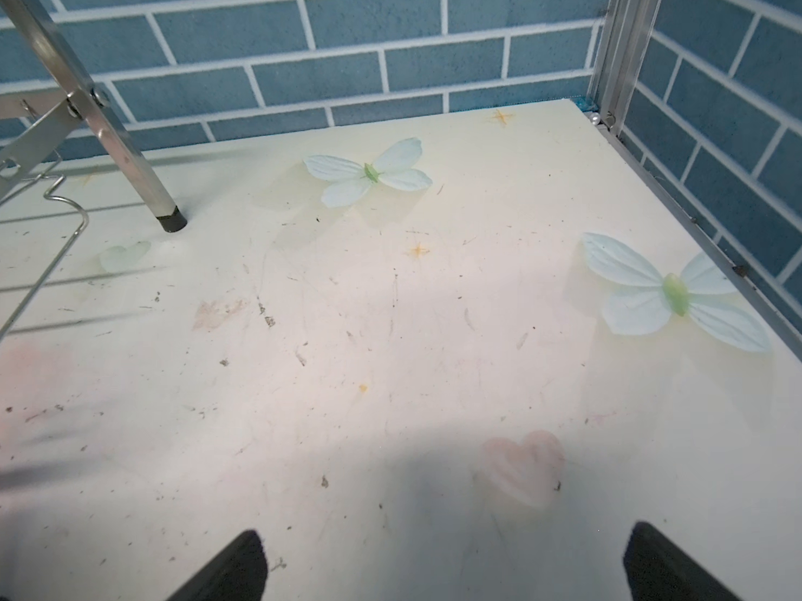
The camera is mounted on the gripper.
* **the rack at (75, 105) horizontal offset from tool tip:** 7.8 inches to the left
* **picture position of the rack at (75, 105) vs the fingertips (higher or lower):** Higher
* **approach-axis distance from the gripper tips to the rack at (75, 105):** 6.8 inches
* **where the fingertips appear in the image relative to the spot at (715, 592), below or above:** Above
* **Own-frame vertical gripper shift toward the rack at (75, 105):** Up
